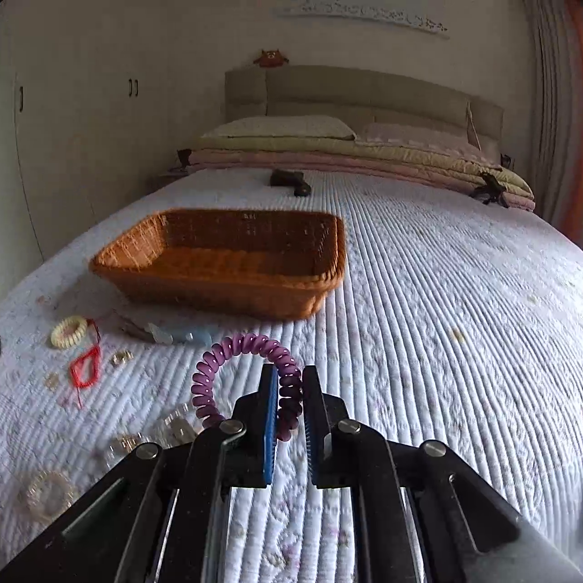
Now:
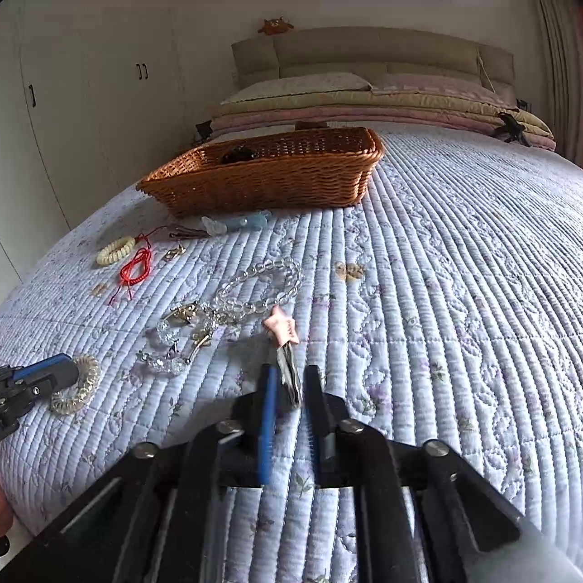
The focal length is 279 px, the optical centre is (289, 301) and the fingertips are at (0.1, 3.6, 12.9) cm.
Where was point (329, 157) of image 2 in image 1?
[282, 282]
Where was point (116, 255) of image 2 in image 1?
[68, 341]
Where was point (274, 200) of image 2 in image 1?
[225, 308]
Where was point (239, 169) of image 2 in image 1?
[187, 280]
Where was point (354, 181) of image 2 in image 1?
[307, 302]
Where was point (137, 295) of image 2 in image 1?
[87, 405]
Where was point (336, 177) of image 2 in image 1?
[289, 299]
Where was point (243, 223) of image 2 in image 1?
[188, 337]
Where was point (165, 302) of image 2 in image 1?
[112, 422]
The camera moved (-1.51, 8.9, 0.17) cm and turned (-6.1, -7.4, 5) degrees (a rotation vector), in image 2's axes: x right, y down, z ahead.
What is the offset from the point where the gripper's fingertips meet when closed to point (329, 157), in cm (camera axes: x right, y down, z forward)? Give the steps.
Same point in image 1: (282, 282)
Lens distortion: too large to triangulate
Estimated depth ≈ 22.0 cm
Right of the camera ≈ 3.5 cm
Down from the camera ≈ -12.6 cm
From the fingertips = (right, down, depth) - fingertips = (3.5, -12.6, 22.0) - (0.1, 3.6, 12.9) = (3.4, -16.2, 9.1) cm
Would the fingertips close on that exact spot? no
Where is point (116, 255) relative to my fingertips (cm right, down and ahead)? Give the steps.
Same point in image 1: (68, 341)
Lens distortion: too large to triangulate
Estimated depth ≈ 26.8 cm
Right of the camera ≈ -19.6 cm
Down from the camera ≈ -5.1 cm
From the fingertips = (right, down, depth) - fingertips = (-19.6, -5.1, 26.8) - (0.1, 3.6, 12.9) = (-19.7, -8.7, 13.9) cm
Would the fingertips close on that exact spot? no
